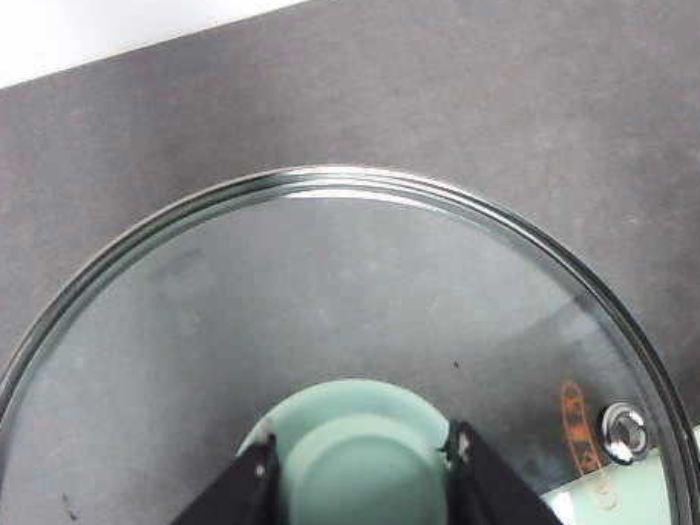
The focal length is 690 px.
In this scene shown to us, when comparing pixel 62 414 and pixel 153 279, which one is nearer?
pixel 153 279

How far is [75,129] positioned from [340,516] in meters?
0.432

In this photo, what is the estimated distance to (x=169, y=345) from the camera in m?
0.414

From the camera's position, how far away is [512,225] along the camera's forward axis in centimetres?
17.2

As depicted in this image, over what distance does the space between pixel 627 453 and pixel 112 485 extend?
12.13 inches

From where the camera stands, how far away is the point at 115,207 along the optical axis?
0.453 meters

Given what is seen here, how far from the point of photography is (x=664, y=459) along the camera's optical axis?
15.7 centimetres

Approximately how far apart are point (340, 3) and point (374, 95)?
84mm

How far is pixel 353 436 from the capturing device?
0.356ft

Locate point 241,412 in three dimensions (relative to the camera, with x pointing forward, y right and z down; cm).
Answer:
(40.5, -6.4, 8.8)

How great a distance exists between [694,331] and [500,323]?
4.77 inches

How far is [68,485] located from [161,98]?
258 mm

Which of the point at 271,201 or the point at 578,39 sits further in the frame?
the point at 578,39

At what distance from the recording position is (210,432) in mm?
400

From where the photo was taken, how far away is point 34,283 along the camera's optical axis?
0.430m

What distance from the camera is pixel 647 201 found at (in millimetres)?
465

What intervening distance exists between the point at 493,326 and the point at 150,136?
10.21 inches

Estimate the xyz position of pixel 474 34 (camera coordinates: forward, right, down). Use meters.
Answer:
(0.518, 0.091, -0.168)

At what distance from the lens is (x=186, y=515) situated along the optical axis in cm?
9.1

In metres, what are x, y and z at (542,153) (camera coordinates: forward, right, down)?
(0.478, 0.132, -0.075)

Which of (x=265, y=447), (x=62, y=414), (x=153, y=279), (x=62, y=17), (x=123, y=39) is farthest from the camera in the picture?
(x=123, y=39)

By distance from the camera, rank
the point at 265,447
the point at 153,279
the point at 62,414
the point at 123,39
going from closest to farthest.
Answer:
the point at 265,447 → the point at 153,279 → the point at 62,414 → the point at 123,39

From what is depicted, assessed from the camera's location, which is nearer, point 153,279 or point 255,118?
point 153,279
